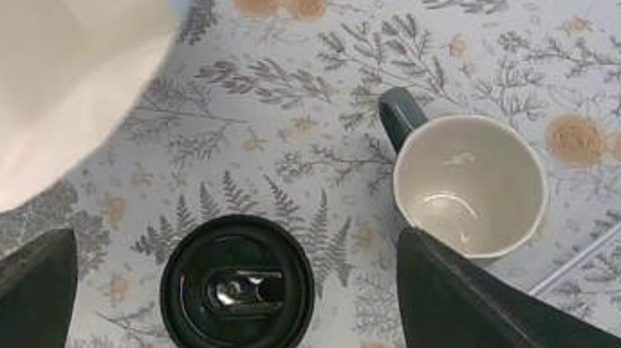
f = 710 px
(1) To push the grey handled mug at <470, 184> off the nearer of the photo's left and right edges, which side of it do I poke, left or right?
A. left B. right
Solution: A
(2) With pixel x growing to the right, is the x of the grey handled mug at <470, 184> minus the x of the black lid at <237, 278> positive or negative?
A. positive B. negative
Solution: A
